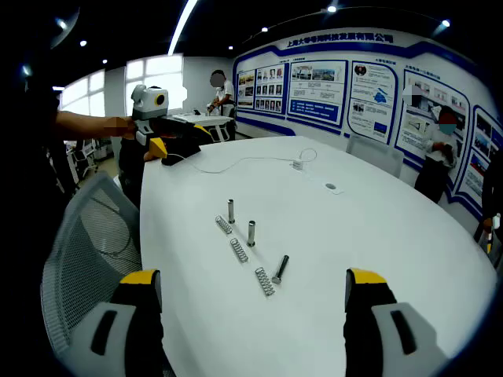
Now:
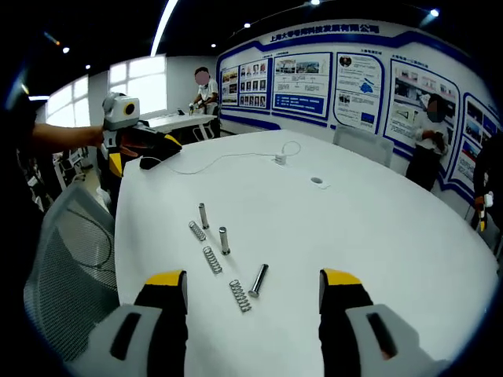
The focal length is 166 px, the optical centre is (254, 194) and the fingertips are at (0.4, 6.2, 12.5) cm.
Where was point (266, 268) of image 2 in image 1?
[287, 258]
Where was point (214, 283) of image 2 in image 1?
[241, 270]
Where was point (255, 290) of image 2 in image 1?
[277, 276]
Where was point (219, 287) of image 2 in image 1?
[245, 274]
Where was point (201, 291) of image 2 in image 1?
[228, 277]
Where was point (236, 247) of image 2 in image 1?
[261, 240]
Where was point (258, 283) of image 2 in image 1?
[281, 271]
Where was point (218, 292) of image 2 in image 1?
[244, 278]
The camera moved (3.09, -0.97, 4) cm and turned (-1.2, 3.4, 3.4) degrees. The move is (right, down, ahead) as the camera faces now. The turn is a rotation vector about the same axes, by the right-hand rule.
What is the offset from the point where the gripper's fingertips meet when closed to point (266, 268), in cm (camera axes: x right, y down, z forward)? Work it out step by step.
Same point in image 1: (287, 258)
Lens distortion: small
With the camera's turn undone = (287, 258) rotated by (1.2, -3.4, -3.4) degrees = (280, 252)
Parallax in y = 252 - 268 = -16 px
Pixels from centre = 252 - 194 = 58 px
Depth = (focal length * move down - pixels from centre * move ahead) / parallax = (166 * (-0.97) - 58 * 4) / (-16) = (-161.02 - 232) / (-16) = -393.02 / (-16) = 24.6 cm
Right of the camera ~ 1.9 cm
Down from the camera ~ 11.7 cm
Offset = (right, down, depth) - fingertips = (1.9, 11.7, 24.6) - (0.4, 6.2, 12.5) = (1.5, 5.5, 12.1) cm
Is that point where the fingertips would close? no
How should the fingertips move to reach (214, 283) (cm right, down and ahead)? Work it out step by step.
Same point in image 1: (241, 270)
Lens distortion: too large to triangulate
Depth by eye ~ 22.7 cm
Right of the camera ~ -6.1 cm
Down from the camera ~ 13.8 cm
Offset = (right, down, depth) - fingertips = (-6.1, 13.8, 22.7) - (0.4, 6.2, 12.5) = (-6.5, 7.6, 10.2) cm
Is that point where the fingertips would close? no
